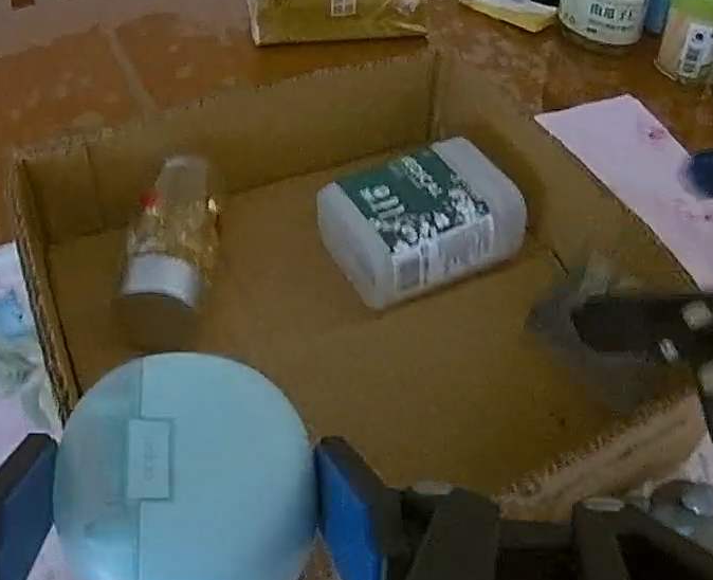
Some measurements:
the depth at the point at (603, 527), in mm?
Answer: Looks like 94 mm.
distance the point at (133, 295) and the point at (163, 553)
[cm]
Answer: Just about 20.5 cm.
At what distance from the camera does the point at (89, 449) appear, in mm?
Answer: Somewhere near 133 mm.
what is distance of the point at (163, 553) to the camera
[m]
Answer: Around 0.124 m.
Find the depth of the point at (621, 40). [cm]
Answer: 57.3 cm.
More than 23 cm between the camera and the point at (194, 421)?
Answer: No
